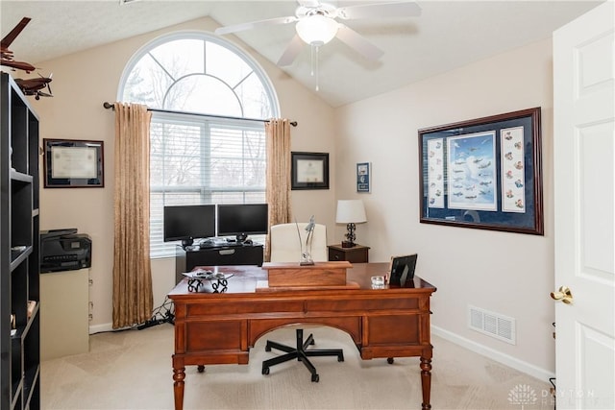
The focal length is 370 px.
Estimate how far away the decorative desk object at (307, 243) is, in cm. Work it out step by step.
Edge pixels: (309, 219), (313, 264)
Physical span: about 35.3 cm
Span in the image = sqrt((313 - 309)^2 + (264 - 219)^2) = 45 px
Distance from the camera = focal length * physical span / span in the image = 370 * 35.3 / 45 = 290.2 cm
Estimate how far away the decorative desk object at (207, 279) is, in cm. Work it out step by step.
Edge pixels: (182, 274), (233, 276)
Physical span: about 31.8 cm
Span in the image = sqrt((233 - 182)^2 + (276 - 274)^2) = 51 px
Distance from the camera = focal length * physical span / span in the image = 370 * 31.8 / 51 = 230.7 cm
